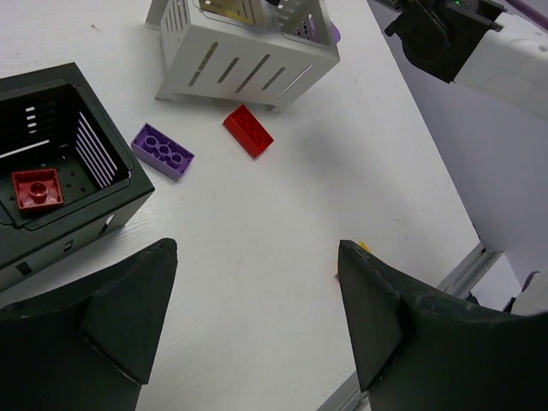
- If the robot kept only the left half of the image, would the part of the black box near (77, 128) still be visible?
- yes
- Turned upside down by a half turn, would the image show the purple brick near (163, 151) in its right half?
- yes
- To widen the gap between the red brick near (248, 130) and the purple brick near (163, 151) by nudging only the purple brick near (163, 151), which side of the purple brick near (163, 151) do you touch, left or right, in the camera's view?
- right
